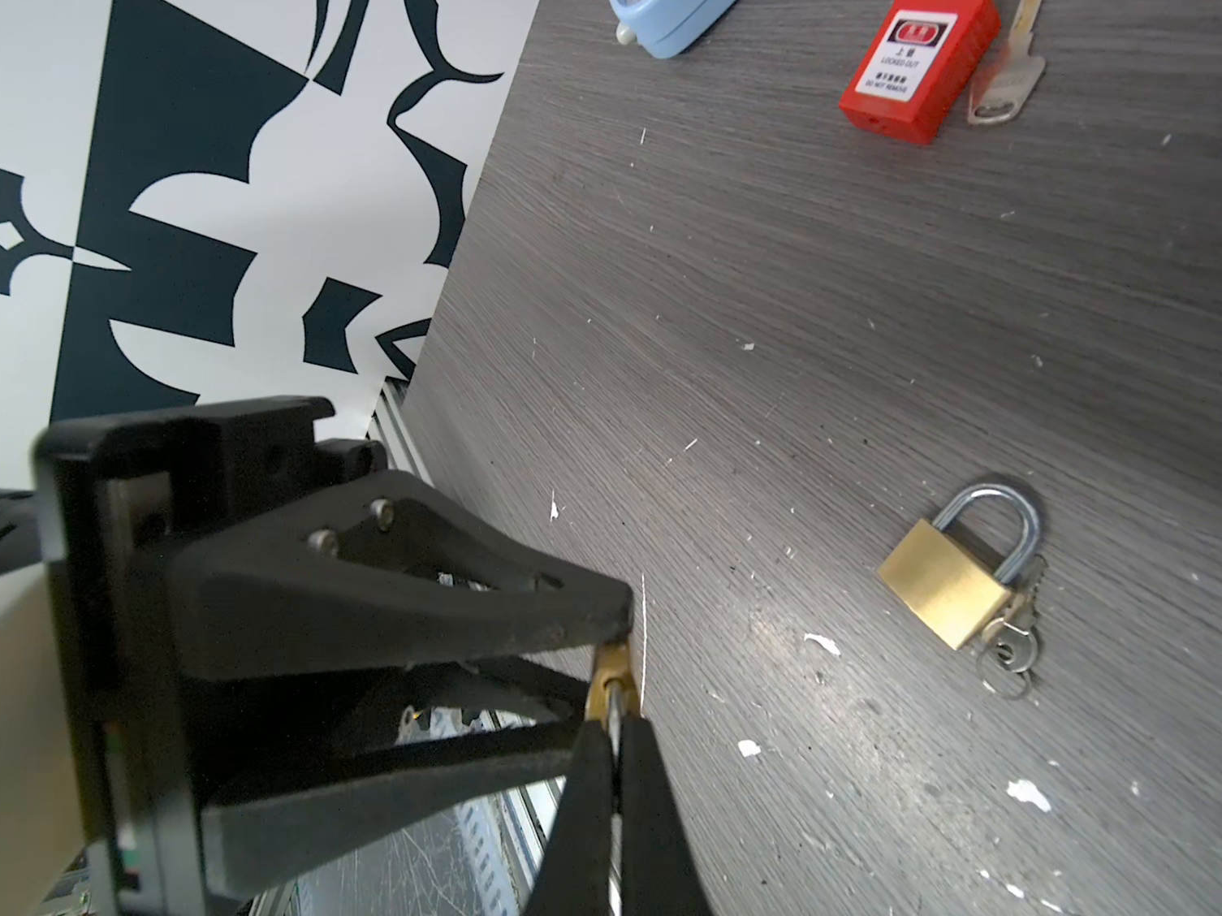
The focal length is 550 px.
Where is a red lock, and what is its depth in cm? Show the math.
Pixel: (939, 28)
Endpoints: (892, 8), (980, 56)
Apparent span = sqrt((980 - 892)^2 + (56 - 8)^2) = 100 px
Actual span: about 4.0 cm
Depth = focal length * actual span / apparent span = 550 * 4.0 / 100 = 22.0 cm
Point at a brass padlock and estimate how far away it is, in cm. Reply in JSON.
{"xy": [929, 572], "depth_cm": 19.5}
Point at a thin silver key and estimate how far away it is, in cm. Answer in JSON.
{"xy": [1004, 78], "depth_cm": 20.6}
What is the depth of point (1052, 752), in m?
0.170
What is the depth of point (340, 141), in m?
0.547
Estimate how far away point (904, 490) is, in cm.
21.4
